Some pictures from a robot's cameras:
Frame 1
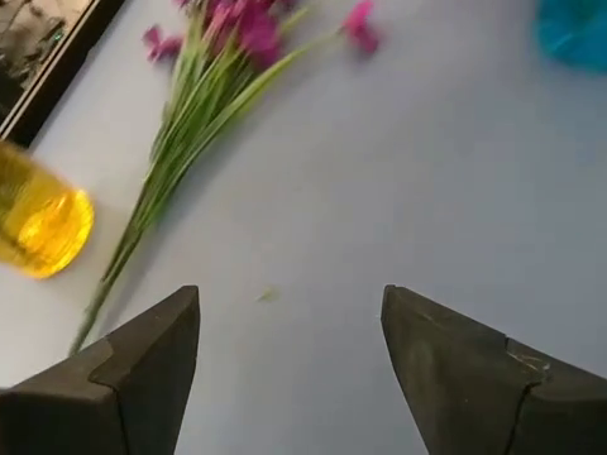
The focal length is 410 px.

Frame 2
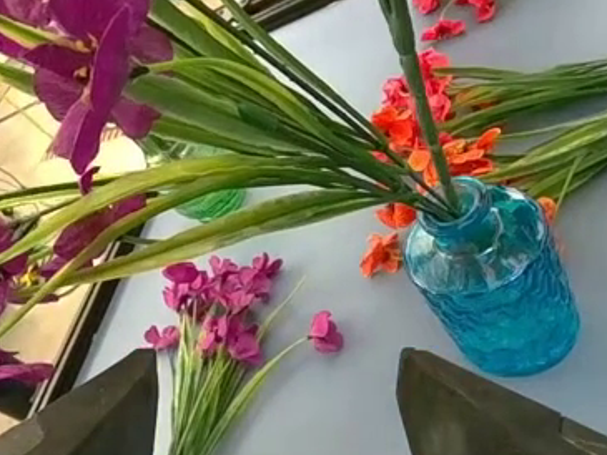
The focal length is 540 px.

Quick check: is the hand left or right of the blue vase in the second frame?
left
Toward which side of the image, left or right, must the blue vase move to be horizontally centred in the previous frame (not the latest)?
left
